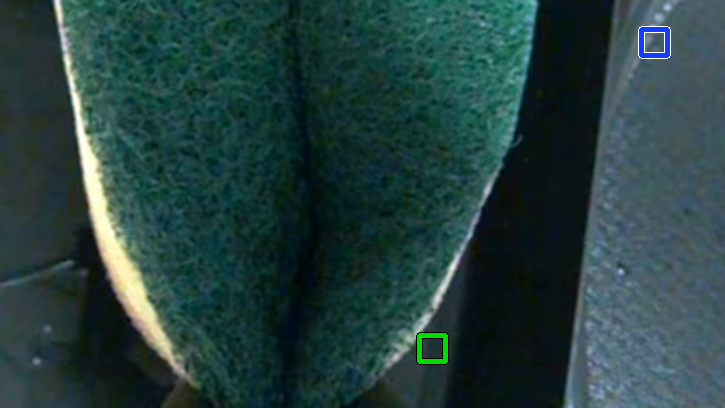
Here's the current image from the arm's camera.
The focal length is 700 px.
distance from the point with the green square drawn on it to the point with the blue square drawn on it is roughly 119 mm
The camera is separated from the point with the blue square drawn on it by 228 mm.
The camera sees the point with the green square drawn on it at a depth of 202 mm.
